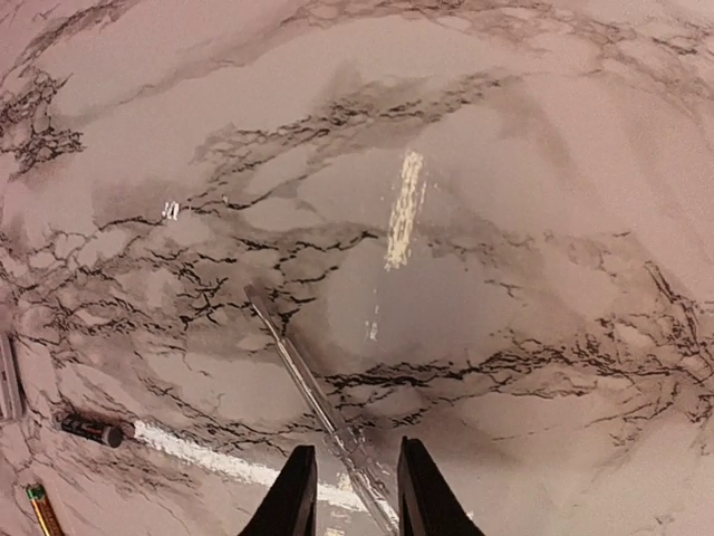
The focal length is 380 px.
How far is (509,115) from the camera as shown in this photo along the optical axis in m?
0.126

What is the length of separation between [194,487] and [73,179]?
155 mm

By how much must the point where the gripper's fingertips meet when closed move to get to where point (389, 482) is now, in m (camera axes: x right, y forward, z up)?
(0.013, 0.029, -0.027)

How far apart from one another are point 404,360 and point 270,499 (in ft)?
0.231

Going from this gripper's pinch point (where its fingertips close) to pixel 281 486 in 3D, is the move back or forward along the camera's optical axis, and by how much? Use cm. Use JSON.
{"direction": "back", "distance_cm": 2.3}

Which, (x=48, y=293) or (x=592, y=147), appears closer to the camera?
(x=592, y=147)

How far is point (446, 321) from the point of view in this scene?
125mm

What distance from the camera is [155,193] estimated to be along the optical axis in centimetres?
14.5

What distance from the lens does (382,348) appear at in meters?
0.127

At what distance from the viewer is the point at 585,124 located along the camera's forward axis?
0.122 metres

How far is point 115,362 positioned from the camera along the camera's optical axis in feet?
0.469

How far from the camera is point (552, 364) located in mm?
118

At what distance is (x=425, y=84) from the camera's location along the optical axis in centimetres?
13.2

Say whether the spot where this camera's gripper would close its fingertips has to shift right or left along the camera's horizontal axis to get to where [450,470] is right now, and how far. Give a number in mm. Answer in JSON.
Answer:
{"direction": "right", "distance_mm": 34}

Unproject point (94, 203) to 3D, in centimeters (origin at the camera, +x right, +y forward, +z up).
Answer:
(-11.8, 15.0, 2.8)

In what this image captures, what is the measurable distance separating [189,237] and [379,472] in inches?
4.47

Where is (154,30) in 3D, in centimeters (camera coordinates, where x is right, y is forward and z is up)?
(-9.9, 15.4, 12.0)

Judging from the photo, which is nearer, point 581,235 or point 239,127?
point 581,235

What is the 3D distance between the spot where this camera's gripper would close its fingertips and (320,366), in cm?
4.1

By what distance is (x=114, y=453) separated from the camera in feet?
0.462

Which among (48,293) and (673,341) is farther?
(48,293)

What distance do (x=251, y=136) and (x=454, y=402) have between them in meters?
0.122

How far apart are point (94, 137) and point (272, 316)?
129 mm

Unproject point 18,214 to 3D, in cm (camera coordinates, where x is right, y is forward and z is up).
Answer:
(-18.6, 16.1, 2.8)

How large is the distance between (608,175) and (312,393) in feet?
0.445
